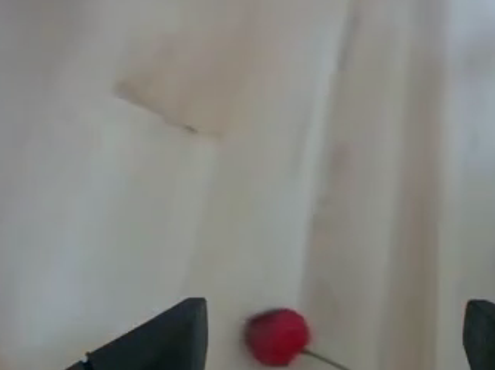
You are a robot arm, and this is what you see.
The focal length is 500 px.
How far to go forward till I'm level with the red berry (cm)? A rough figure will do. Just the number.
Answer:
6
Sideways and up-down adjustment to point the claw at the red berry (cm)? A rough figure will do. Just the number. Count right and up as positive.
Answer:
[-2, -4]
